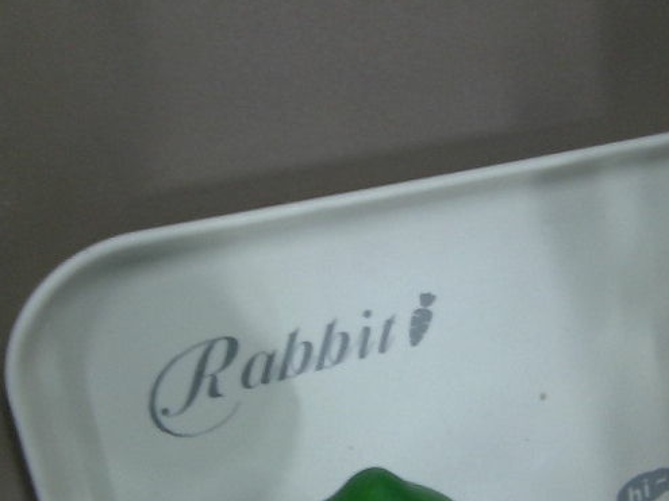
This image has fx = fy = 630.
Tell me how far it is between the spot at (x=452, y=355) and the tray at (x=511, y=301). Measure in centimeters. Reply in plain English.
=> The straight-line distance between the spot at (x=452, y=355) and the tray at (x=511, y=301) is 3 centimeters.
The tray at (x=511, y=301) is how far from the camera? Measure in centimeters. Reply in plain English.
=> In this image, the depth of the tray at (x=511, y=301) is roughly 20 centimeters.
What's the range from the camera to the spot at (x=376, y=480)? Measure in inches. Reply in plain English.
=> Relative to the camera, the spot at (x=376, y=480) sits at a depth of 5 inches.
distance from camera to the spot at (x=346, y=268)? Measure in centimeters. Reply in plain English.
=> From where the picture was taken, the spot at (x=346, y=268) is about 18 centimeters away.
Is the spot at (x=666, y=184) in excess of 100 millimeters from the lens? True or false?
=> true
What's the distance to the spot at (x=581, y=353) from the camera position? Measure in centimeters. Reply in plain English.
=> In this image, the depth of the spot at (x=581, y=353) is roughly 22 centimeters.
